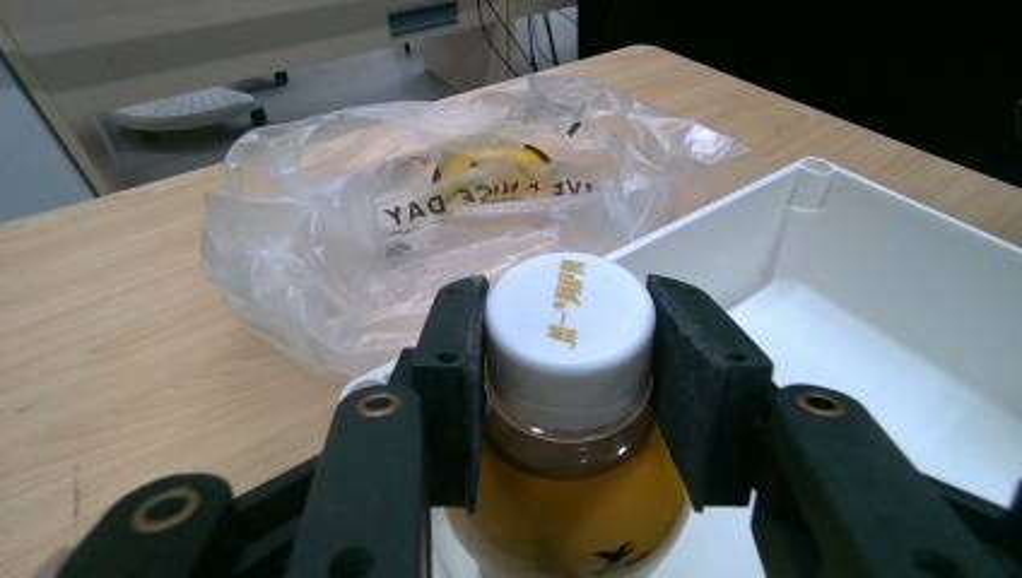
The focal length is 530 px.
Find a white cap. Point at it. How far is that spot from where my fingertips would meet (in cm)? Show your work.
Where the fingertips would meet: pixel (556, 324), depth ≈ 11.4 cm
White cap: pixel (570, 307), depth ≈ 9.1 cm
Forward = object depth − fingertip depth = 9.1 − 11.4 = -2.3 cm
Right of the fingertips ≈ 0.1 cm
Down from the fingertips ≈ -0.4 cm
Distance = √(forward² + right² + down²) = √((-2.3)² + 0.1² + (-0.4)²) = 2.3 cm
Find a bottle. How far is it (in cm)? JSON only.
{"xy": [579, 514], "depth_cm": 8.5}
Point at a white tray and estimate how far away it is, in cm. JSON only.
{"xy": [866, 287], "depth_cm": 30.3}
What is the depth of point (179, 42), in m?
1.182
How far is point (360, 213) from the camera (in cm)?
27.2
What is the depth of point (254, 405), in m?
0.279
